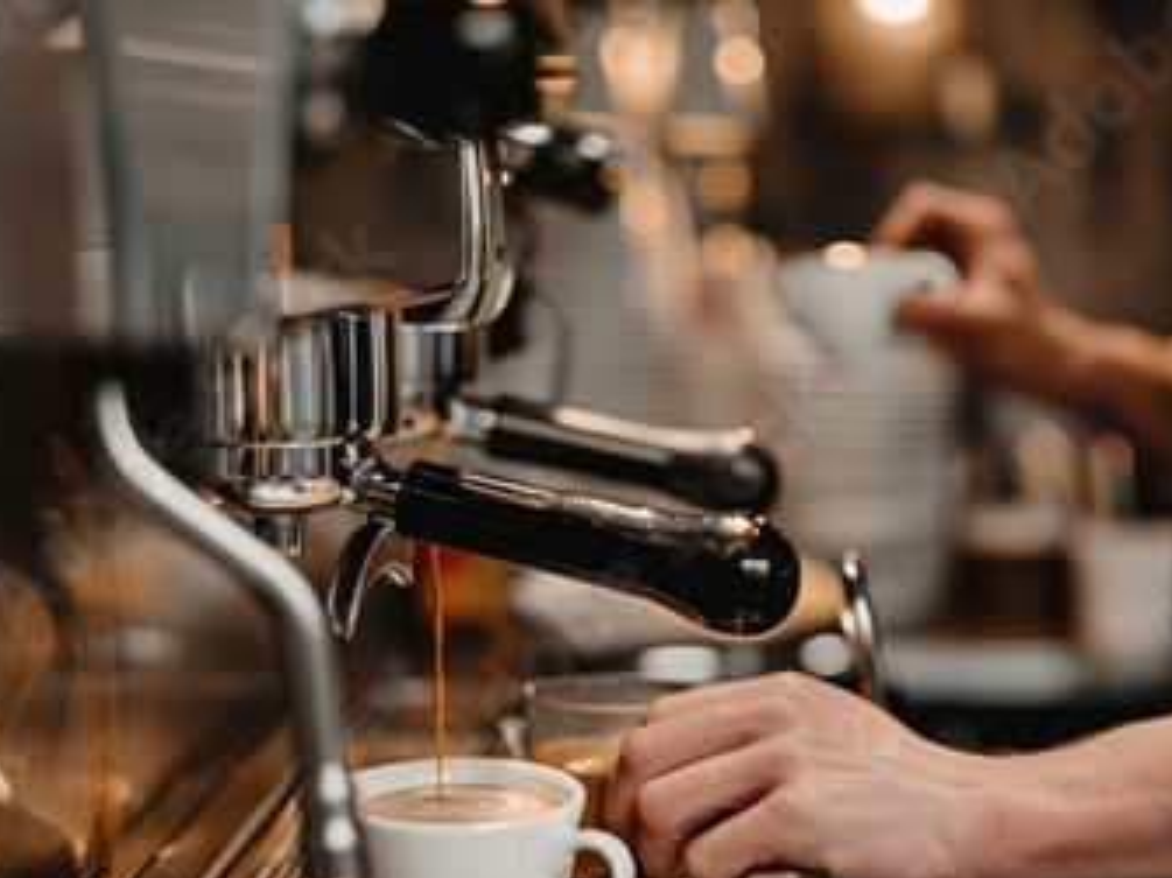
What distance separates point column 837, row 813 from the camera? (in inches) Reply in plain English.
Point column 837, row 813 sits about 40.7 inches away.

please estimate depth for the portafilter handle at pixel column 596, row 540
(in inches) Reply in plain English.
Close to 39.8 inches.

what is distance of point column 1082, row 855 to the camera
(in inches) Reply in plain English.
The depth is 41.2 inches.

